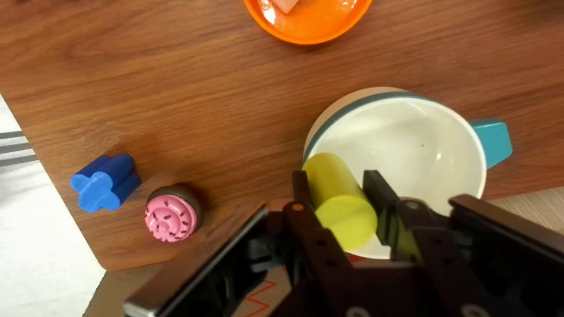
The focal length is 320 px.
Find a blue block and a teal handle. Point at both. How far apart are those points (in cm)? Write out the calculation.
Blue block: pixel (104, 183), depth ≈ 25.9 cm
Teal handle: pixel (490, 128), depth ≈ 21.1 cm
Gap across the image ≈ 28.1 cm
Depth gap = 25.9 − 21.1 = 4.8 cm
Total distance = √(gap across the image² + depth gap²) = √(28.1² + 4.8²) = 28.5 cm
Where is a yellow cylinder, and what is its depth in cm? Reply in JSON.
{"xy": [345, 212], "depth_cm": 12.4}
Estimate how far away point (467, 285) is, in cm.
7.7
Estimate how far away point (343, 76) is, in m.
0.260
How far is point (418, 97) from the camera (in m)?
0.205
